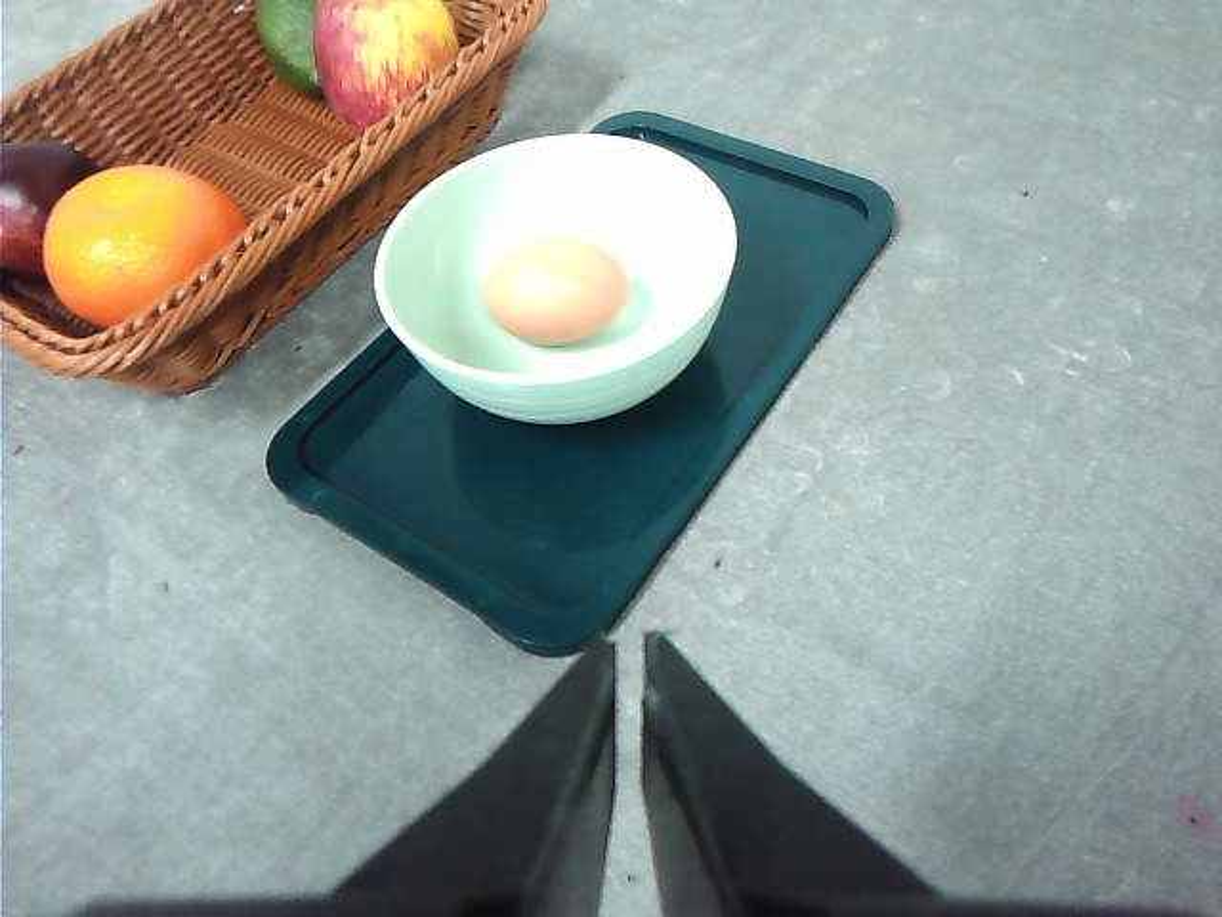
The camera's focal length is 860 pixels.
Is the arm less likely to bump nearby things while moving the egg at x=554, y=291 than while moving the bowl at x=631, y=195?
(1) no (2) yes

2

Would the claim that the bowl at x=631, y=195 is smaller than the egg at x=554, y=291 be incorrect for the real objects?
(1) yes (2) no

1

